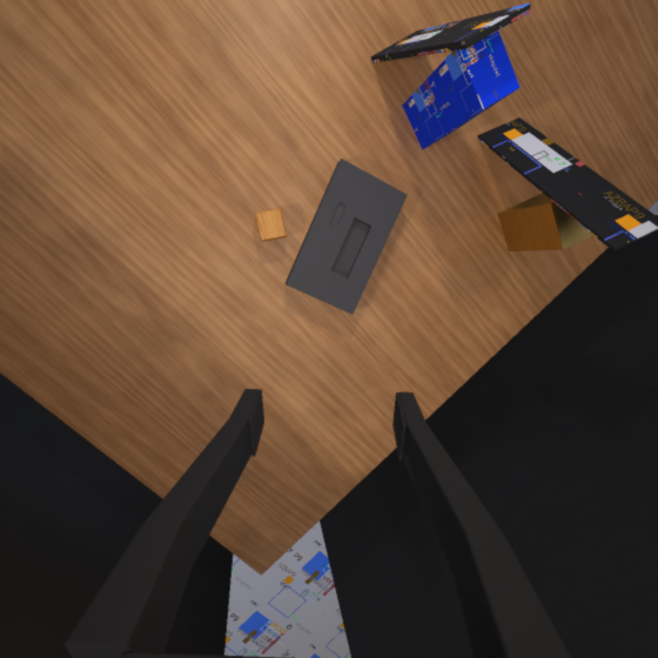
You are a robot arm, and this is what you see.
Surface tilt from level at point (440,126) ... 90 degrees
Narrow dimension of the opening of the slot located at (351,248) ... 0.025 meters
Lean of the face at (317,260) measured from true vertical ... 90 degrees
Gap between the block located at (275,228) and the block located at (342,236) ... 0.023 meters
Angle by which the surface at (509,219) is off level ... 90 degrees
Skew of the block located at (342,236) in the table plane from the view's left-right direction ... 65 degrees
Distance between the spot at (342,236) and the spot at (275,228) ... 0.085 meters
